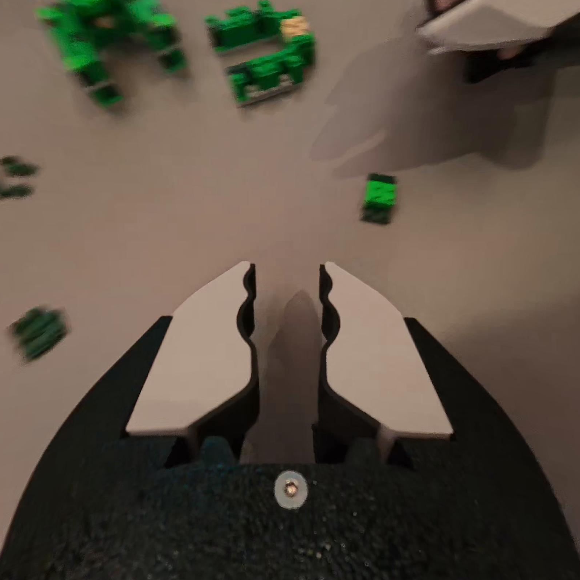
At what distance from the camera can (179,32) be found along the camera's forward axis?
219 millimetres

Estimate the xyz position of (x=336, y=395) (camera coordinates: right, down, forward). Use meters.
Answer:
(0.011, 0.025, 0.070)

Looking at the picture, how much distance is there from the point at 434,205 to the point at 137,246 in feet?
0.598

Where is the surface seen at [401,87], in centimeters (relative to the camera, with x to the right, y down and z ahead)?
(7.8, -14.3, 20.4)

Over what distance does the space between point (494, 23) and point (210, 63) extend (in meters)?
0.178

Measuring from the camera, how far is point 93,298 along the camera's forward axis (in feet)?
0.546

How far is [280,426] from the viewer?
149 mm

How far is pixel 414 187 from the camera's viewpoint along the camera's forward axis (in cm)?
18.3

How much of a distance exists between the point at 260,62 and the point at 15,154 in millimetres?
173

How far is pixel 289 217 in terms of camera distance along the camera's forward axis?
7.04 inches

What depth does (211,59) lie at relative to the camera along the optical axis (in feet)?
0.694

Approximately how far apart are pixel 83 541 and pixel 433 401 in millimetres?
70

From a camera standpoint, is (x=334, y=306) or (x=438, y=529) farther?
(x=334, y=306)

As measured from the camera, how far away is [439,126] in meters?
0.195

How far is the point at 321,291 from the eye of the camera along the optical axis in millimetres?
122

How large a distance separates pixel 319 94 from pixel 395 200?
3.77 inches

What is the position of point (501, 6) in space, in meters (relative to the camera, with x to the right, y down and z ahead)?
(0.083, -0.112, 0.115)

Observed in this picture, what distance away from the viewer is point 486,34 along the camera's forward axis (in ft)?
0.401

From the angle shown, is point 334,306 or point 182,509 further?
point 334,306

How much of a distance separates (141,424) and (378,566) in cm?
5.1
